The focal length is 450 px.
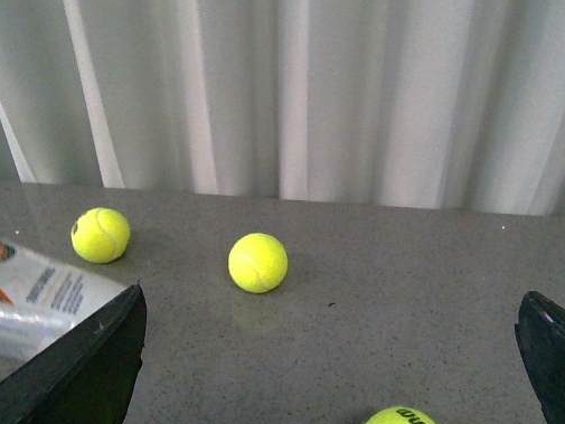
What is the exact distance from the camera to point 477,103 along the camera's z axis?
640mm

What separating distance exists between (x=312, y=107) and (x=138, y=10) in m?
0.28

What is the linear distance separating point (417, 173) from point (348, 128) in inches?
5.07

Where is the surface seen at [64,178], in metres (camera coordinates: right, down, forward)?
(-0.381, -0.059, 0.777)

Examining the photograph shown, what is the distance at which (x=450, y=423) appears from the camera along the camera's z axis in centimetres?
38.6

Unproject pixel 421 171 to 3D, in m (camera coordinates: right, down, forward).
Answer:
(0.213, -0.062, 0.680)

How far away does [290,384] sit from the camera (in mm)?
421

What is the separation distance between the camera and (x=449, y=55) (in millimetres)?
579

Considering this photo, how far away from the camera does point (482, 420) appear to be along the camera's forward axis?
0.39 meters

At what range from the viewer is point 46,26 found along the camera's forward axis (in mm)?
634

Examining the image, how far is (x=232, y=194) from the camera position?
744 mm

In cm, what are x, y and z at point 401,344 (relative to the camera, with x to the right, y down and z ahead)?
(12.3, 13.7, 46.4)

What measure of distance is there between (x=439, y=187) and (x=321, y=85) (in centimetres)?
24.6

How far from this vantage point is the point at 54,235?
2.072 feet

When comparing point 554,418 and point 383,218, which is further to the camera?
point 383,218

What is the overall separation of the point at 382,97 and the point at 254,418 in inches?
18.39

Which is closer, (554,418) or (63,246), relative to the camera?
(554,418)

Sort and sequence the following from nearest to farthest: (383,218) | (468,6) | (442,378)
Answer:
(442,378), (468,6), (383,218)

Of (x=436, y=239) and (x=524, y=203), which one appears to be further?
(x=524, y=203)

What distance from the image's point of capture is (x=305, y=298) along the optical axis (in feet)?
1.71

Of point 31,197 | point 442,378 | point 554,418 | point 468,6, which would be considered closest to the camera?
point 554,418

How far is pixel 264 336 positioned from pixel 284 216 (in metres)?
0.24

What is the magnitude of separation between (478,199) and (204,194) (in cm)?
44.9
